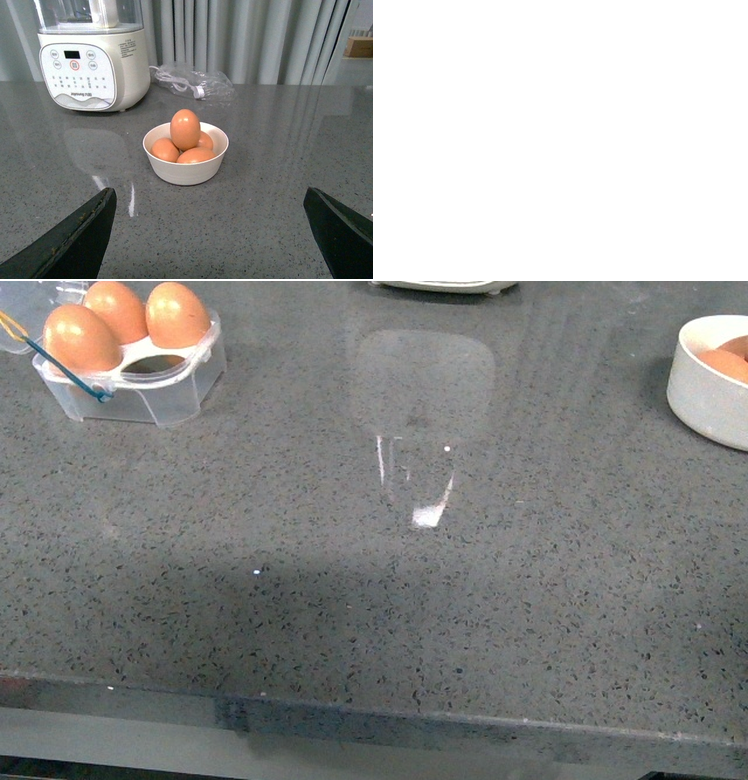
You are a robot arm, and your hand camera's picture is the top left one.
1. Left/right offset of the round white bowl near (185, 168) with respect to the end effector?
Left 1.0 centimeters
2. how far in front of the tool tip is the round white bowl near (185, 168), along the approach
15.2 centimeters
